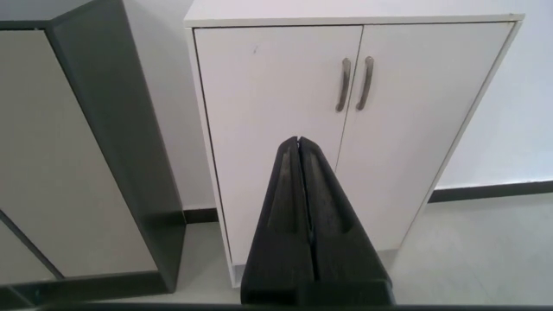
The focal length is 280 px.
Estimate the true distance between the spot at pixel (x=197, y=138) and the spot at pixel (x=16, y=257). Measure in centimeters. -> ~48.1cm.
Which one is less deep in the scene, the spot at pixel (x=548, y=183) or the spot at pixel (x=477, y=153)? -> The spot at pixel (x=477, y=153).
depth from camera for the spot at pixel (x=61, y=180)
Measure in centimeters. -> ~50.7cm.
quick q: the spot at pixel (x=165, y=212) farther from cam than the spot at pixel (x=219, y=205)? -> Yes.
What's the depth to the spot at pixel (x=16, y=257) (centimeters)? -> ~62.2cm.
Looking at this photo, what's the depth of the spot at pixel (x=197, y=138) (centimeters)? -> ~78.2cm.
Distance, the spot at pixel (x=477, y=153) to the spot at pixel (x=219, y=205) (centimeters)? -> ~88.8cm.
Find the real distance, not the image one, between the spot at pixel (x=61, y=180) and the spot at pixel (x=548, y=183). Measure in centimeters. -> ~158.7cm.
